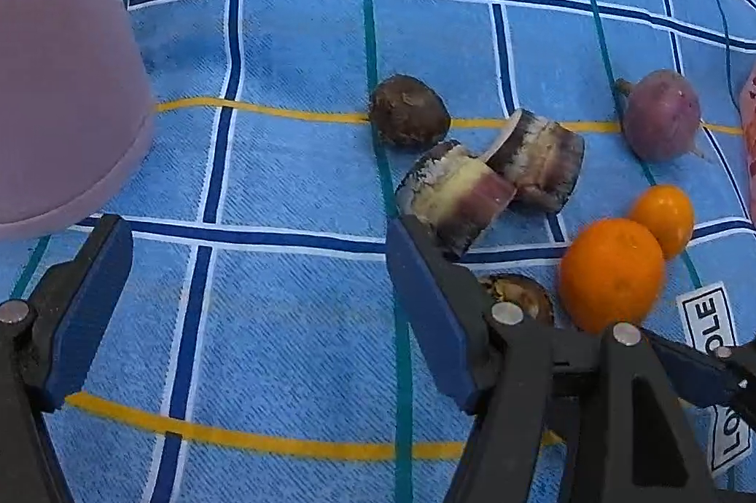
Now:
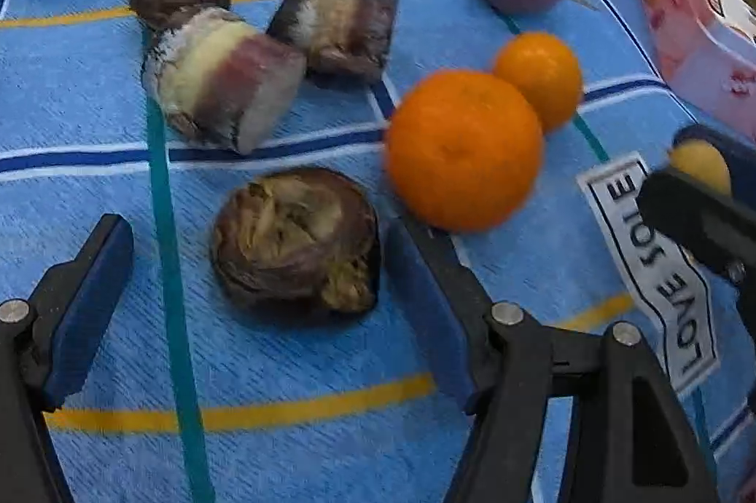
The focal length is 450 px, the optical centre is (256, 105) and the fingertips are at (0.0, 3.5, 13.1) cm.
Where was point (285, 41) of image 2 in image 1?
[503, 177]
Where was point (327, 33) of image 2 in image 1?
[532, 174]
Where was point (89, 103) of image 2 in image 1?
[337, 198]
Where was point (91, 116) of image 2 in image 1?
[340, 210]
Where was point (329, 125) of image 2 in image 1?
[517, 242]
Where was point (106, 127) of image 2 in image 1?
[354, 222]
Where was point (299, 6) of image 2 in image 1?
[516, 150]
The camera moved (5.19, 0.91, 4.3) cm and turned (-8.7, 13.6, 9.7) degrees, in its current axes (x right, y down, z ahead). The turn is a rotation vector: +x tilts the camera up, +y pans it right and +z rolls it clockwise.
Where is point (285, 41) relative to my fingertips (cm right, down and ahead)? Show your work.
Match in image 1: (503, 177)
Lens distortion: too large to triangulate
Estimated depth ≈ 14.5 cm
Right of the camera = (x - centre x) * depth / focal length = (285 - 256) * 14.5 / 450 = 0.9 cm
Down from the camera = (y - centre y) * depth / focal length = (41 - 105) * 14.5 / 450 = -2.1 cm
Offset = (right, down, depth) - fingertips = (0.9, -2.1, 14.5) - (0.0, 3.5, 13.1) = (0.9, -5.6, 1.4) cm
Would closing now pinch that exact spot? no
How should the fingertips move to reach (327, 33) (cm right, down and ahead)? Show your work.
Match in image 1: (532, 174)
Lens distortion: too large to triangulate
Estimated depth ≈ 13.7 cm
Right of the camera = (x - centre x) * depth / focal length = (327 - 256) * 13.7 / 450 = 2.2 cm
Down from the camera = (y - centre y) * depth / focal length = (33 - 105) * 13.7 / 450 = -2.2 cm
Offset = (right, down, depth) - fingertips = (2.2, -2.2, 13.7) - (0.0, 3.5, 13.1) = (2.2, -5.7, 0.6) cm
Would closing now pinch that exact spot? no
